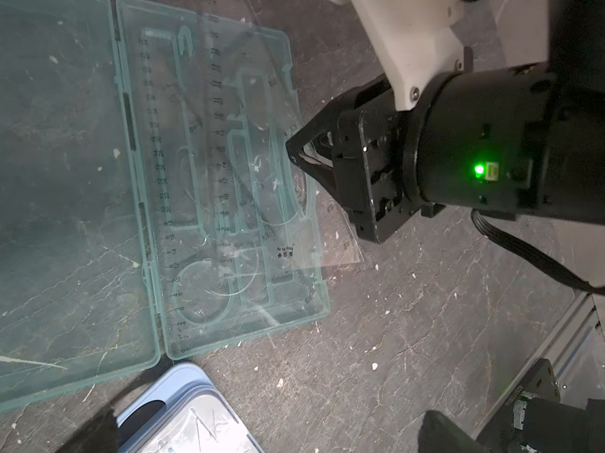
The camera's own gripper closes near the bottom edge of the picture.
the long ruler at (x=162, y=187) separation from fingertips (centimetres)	19.4
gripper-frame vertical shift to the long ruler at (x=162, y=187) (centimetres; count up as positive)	2.7
